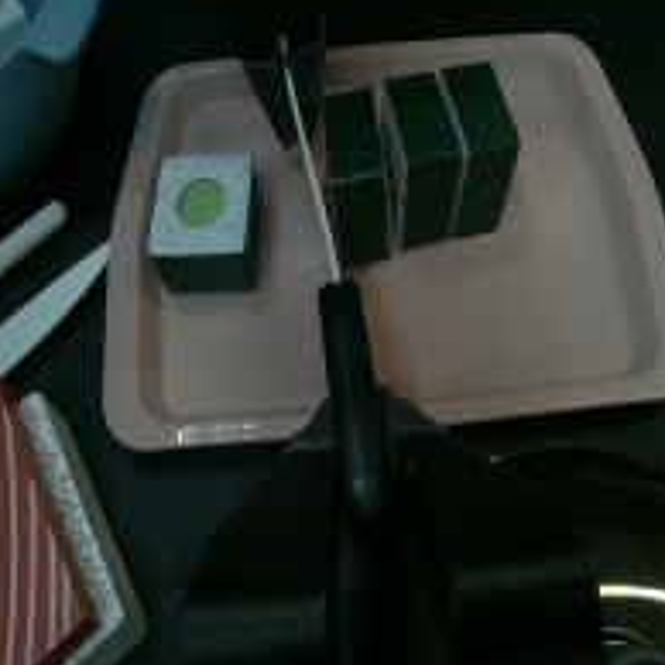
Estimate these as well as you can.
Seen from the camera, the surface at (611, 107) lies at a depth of 253 millimetres.
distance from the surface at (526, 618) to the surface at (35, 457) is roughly 174 millimetres
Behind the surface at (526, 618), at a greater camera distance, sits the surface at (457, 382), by 142 millimetres.
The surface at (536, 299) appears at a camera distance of 227 millimetres.
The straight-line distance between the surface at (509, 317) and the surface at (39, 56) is 221 millimetres.
